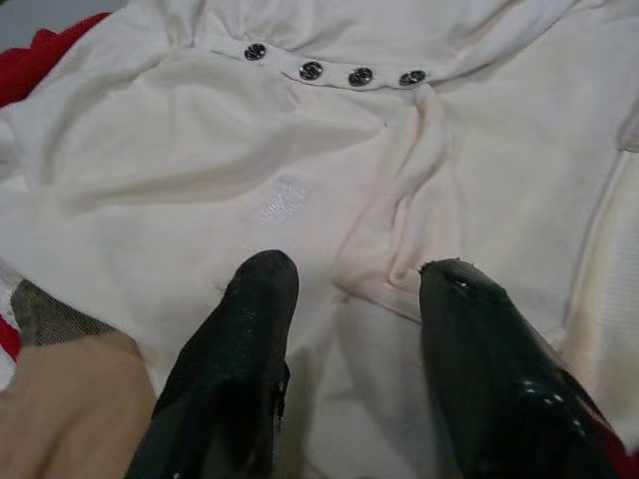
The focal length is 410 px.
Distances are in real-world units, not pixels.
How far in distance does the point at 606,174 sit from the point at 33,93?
0.277 m

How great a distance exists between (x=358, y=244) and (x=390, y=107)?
7.0 centimetres

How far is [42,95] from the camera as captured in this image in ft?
0.696

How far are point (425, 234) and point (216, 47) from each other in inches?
6.30

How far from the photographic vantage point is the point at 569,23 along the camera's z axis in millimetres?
161

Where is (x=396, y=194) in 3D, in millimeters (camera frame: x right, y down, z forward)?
(27, -17, 140)

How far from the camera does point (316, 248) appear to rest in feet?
0.457

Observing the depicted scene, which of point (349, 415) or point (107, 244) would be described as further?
point (107, 244)

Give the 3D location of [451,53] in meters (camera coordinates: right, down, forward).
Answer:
(0.056, -0.082, 0.170)

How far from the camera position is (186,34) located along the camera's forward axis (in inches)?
8.76

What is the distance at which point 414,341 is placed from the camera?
0.363 ft

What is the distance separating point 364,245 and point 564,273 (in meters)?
0.058

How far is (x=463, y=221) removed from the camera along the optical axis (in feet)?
0.428

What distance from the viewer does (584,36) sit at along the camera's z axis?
15.5cm

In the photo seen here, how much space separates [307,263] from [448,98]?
0.294 ft

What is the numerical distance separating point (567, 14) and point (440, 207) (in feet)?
0.348

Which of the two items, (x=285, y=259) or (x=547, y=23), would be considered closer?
(x=285, y=259)

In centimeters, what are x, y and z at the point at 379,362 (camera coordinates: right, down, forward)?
(1.6, 3.2, 11.0)

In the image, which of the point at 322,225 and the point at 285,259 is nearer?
the point at 285,259

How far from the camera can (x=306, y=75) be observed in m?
0.190

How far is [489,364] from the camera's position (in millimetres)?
66
